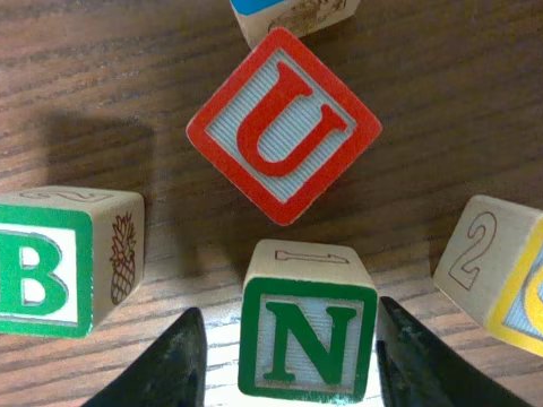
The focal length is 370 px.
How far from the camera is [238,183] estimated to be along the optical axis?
0.077 m

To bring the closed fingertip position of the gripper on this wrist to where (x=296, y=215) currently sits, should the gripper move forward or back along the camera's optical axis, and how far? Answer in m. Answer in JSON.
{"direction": "back", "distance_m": 0.017}

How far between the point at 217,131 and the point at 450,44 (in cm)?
7.1

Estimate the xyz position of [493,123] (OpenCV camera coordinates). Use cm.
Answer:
(6.3, -2.3, 10.2)

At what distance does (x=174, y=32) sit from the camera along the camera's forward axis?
10.2cm

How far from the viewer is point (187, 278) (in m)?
0.113

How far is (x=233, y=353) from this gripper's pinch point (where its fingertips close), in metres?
0.029

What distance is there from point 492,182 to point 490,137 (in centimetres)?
1.3

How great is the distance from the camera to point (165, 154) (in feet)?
0.352

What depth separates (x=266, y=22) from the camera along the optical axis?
0.078 metres

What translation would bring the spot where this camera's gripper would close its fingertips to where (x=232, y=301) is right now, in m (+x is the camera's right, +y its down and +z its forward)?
(-0.014, -0.004, 0.019)

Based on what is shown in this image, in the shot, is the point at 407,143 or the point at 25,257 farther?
the point at 407,143

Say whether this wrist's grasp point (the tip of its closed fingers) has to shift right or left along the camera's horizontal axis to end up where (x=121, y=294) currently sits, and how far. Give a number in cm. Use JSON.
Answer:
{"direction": "left", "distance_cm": 4.2}

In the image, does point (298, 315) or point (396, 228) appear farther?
point (396, 228)

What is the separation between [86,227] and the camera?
0.264 ft

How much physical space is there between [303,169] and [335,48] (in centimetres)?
4.4

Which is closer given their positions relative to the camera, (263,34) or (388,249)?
(263,34)

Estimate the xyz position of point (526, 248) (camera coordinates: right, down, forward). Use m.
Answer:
(0.055, 0.010, 0.077)

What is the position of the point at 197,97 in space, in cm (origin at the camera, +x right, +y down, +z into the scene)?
(-2.1, -3.0, 10.4)

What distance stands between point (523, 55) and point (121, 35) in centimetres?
11.1

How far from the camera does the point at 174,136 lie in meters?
0.106

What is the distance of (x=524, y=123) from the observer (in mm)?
101

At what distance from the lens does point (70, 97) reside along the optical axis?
0.106 metres

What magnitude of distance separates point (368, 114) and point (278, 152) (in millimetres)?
20
